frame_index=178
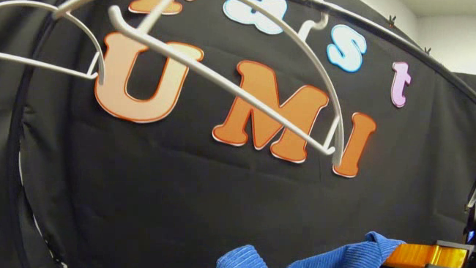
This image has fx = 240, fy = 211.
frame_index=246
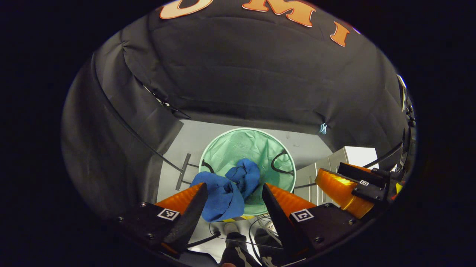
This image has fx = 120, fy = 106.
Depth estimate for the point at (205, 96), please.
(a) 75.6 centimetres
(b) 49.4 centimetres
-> a
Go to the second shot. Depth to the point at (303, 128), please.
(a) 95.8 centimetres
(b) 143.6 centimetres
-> a
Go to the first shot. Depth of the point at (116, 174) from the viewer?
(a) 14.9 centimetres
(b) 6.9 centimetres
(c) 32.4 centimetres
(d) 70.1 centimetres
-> d
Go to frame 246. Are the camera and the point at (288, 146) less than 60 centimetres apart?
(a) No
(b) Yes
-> a
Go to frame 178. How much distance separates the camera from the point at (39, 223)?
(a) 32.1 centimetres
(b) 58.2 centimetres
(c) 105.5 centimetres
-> b
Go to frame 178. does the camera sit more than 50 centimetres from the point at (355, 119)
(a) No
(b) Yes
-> b
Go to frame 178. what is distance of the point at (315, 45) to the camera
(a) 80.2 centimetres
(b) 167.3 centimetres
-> a
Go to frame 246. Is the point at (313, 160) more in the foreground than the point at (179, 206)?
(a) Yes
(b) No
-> b
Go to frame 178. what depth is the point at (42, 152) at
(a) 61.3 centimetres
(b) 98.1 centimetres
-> a
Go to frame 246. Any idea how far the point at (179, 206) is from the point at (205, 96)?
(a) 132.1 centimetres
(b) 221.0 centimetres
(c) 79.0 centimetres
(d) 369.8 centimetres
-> c
